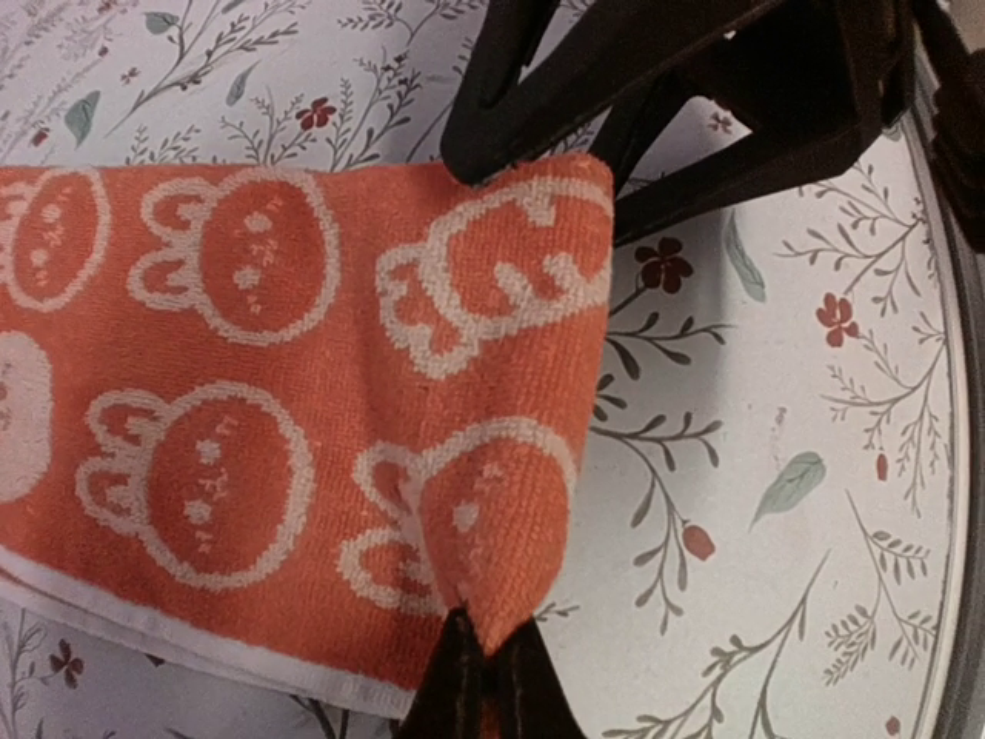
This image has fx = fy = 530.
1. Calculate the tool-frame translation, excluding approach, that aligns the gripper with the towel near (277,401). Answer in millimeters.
Left by 49 millimeters, up by 30 millimeters
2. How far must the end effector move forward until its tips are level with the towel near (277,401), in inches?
1.5 inches
